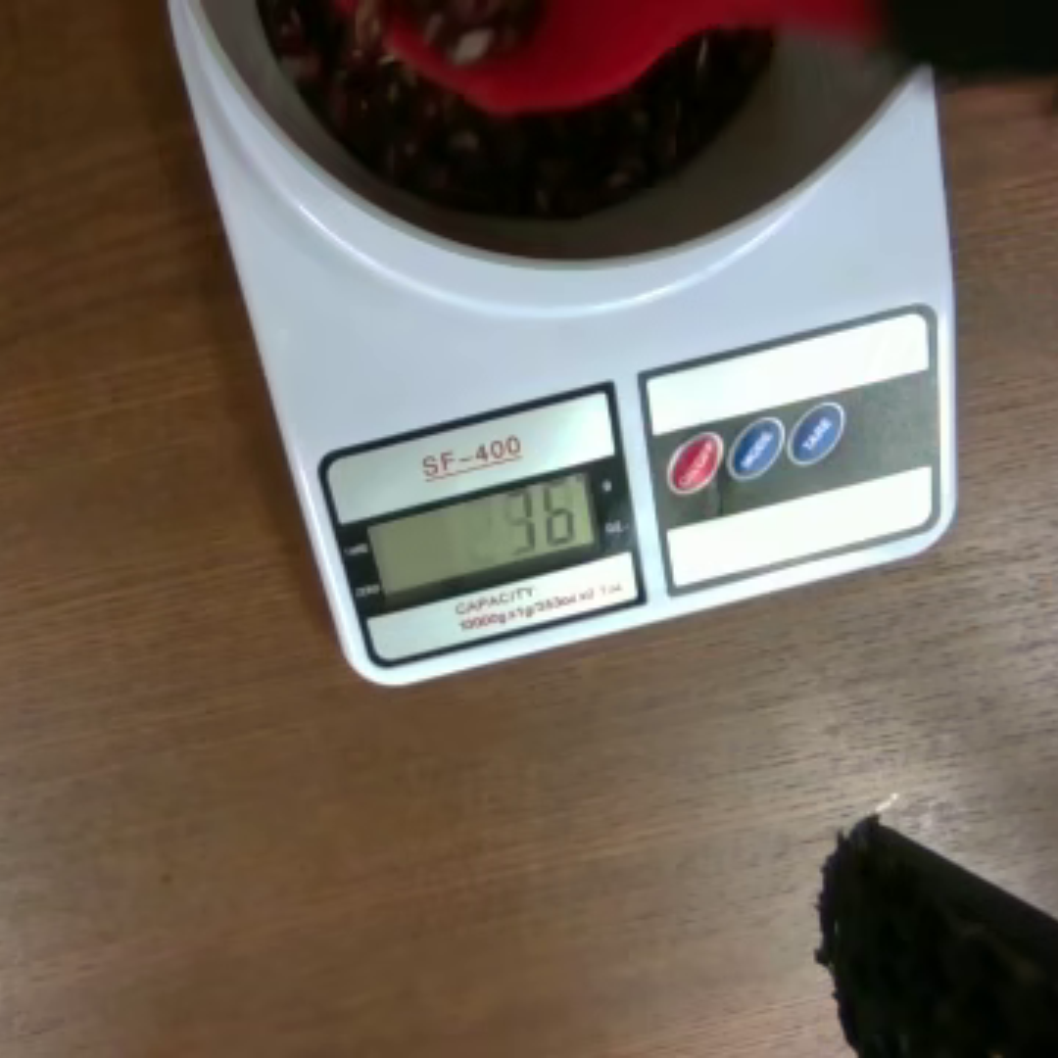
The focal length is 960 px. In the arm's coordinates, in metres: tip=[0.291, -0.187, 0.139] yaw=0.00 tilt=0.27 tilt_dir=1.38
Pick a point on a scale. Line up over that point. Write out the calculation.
Scale: at (612, 401)
Spot straight below the gripper: (364, 568)
Gap right in the picture ≈ 0.055 m
Gap up in the picture ≈ 0.040 m
Picture right, in the arm's axes = (cos(yaw), sin(yaw)) = (cos(0.00), sin(0.00)) = (1.000, 0.000)
Picture up, in the arm's axes = (-sin(yaw), cos(yaw)) = (0.000, 1.000)
Move = gap right * picture right + gap up * picture up = 0.055 * (1.000, 0.000) + 0.040 * (0.000, 1.000) = (0.055, 0.040) m
Goal = tip + move = (0.291, -0.187) + (0.055, 0.040) = (0.346, -0.147) m
Distance to move = sqrt(0.055^2 + 0.040^2) = 0.068 m
Lined up to begin with (within 0.02 m)? 0.068 >= 0.02, so no
